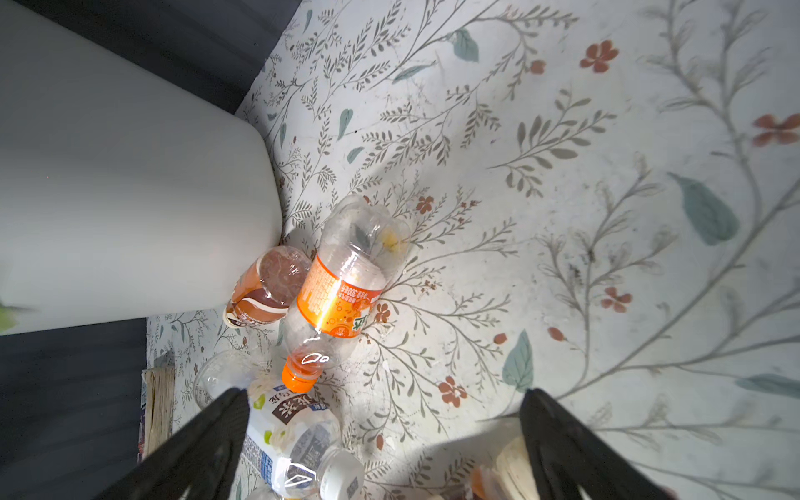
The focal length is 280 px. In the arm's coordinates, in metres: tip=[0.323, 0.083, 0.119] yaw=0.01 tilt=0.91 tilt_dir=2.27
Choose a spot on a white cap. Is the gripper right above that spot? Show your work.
White cap: pixel (343, 474)
Going straight down, the gripper lands at: (490, 356)
Error right in the picture ≈ -0.094 m
Error up in the picture ≈ -0.078 m
Picture right, in the arm's axes = (cos(yaw), sin(yaw)) = (cos(0.01), sin(0.01)) = (1.000, 0.010)
Picture up, in the arm's axes = (-sin(yaw), cos(yaw)) = (-0.010, 1.000)
Move = error right · picture right + error up · picture up = -0.094 · (1.000, 0.010) + (-0.078) · (-0.010, 1.000) = (-0.093, -0.079) m
Target = tip + move = (0.323, 0.083) + (-0.093, -0.079) = (0.230, 0.004) m
Length of the move = √((-0.093)² + (-0.079)²) = 0.122 m
Lined up (within 0.02 m)? 0.122 ≥ 0.02, so no
